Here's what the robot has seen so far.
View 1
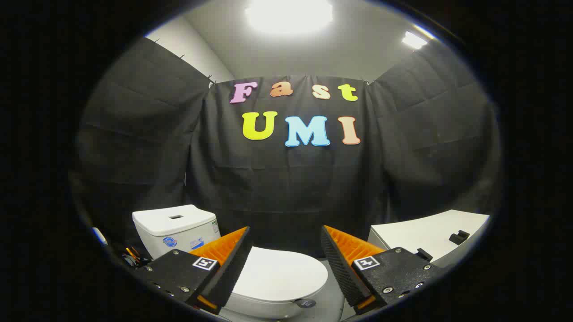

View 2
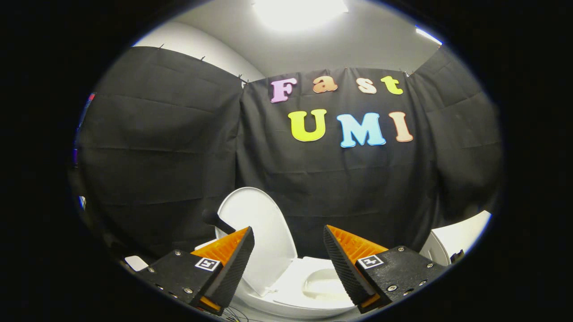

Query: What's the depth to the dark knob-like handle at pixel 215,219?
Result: roughly 283 mm
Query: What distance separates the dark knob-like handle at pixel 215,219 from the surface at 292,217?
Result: roughly 865 mm
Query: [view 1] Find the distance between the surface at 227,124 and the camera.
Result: roughly 1090 mm
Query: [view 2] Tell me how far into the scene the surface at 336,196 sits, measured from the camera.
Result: roughly 994 mm
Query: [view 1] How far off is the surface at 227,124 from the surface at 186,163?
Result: roughly 534 mm
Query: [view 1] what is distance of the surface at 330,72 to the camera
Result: roughly 1502 mm
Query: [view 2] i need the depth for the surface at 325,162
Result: roughly 1020 mm
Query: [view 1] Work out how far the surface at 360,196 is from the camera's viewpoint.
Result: roughly 1070 mm
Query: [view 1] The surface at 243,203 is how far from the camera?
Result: roughly 1056 mm
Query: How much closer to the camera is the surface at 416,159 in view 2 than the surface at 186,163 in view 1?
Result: 202 mm
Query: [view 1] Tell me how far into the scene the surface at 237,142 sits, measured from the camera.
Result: roughly 1092 mm
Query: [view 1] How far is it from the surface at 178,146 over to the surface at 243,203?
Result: roughly 779 mm
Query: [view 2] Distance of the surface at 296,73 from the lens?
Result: roughly 1121 mm
